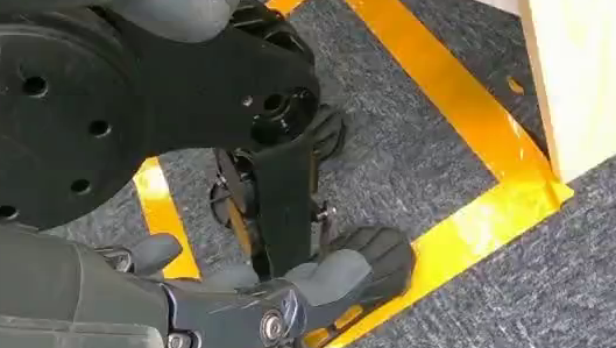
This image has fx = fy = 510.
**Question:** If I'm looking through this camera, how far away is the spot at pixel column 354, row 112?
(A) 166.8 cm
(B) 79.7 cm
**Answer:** (B)

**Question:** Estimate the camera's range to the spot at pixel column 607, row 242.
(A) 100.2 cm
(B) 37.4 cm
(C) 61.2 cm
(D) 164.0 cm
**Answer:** (C)

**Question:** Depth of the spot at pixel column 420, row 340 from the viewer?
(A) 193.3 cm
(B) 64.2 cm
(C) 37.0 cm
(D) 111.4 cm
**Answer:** (B)

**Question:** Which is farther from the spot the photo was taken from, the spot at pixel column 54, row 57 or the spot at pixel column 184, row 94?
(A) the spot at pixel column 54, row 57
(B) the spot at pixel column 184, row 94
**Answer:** (B)

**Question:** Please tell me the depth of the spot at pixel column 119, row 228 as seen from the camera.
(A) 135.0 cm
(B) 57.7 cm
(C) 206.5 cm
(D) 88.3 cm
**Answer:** (D)

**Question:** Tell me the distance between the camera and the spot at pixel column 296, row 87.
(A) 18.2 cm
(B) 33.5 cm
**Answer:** (B)

